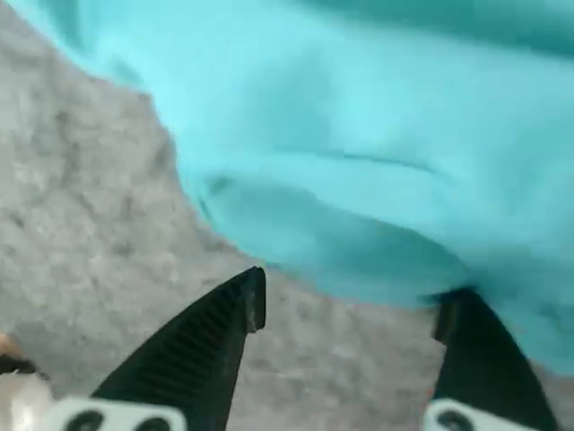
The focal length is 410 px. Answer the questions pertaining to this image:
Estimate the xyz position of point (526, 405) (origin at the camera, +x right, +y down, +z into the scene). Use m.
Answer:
(0.046, 0.036, 0.076)

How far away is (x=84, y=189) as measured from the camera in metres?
0.130

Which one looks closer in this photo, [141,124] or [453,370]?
[453,370]

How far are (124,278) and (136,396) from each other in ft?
0.249

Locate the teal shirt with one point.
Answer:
[378, 152]

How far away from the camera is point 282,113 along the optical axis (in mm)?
100

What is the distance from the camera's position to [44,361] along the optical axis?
0.196m

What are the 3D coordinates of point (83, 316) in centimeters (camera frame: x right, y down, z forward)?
(-8.1, 4.3, 16.8)

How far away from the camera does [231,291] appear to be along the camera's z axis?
4.67 inches

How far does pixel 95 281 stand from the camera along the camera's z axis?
0.154m

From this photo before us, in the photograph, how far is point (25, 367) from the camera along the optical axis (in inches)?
8.05

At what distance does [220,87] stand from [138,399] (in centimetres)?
7.0

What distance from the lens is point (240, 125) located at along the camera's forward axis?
0.339ft

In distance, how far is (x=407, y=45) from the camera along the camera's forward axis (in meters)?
0.087

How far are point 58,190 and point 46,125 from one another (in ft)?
0.076

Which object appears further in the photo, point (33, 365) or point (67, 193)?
point (33, 365)

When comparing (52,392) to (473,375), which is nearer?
(473,375)
